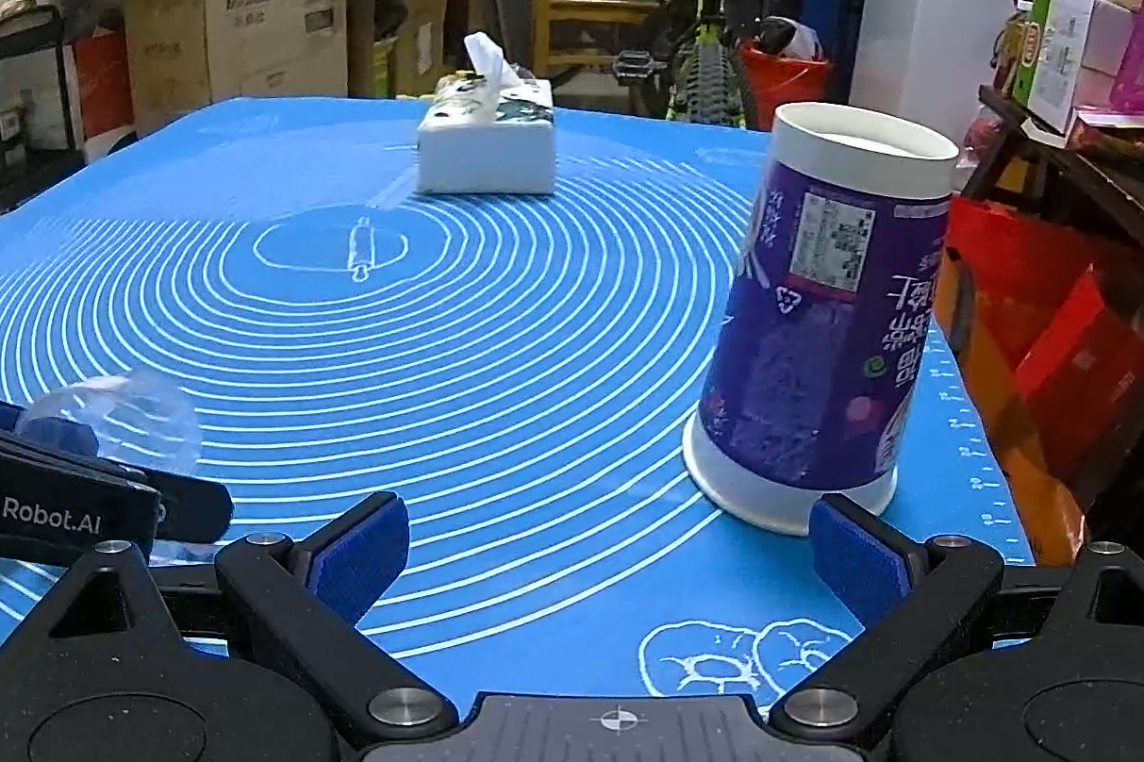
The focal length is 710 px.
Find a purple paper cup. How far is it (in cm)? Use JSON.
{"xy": [820, 339], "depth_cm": 19.1}
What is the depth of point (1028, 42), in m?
0.933
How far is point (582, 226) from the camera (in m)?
0.415
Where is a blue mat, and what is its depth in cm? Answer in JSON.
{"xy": [433, 339], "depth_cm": 30.3}
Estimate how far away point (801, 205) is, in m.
0.181
